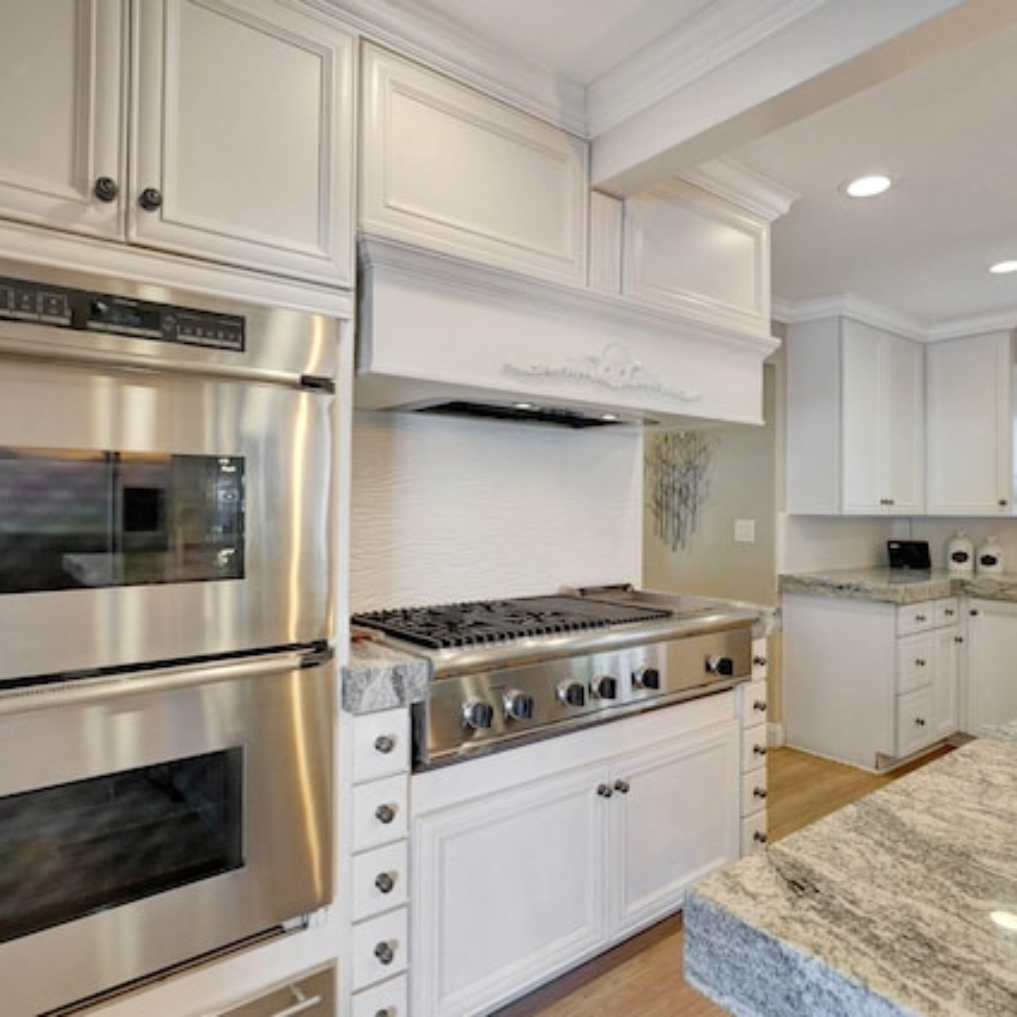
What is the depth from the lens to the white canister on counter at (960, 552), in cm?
408.8
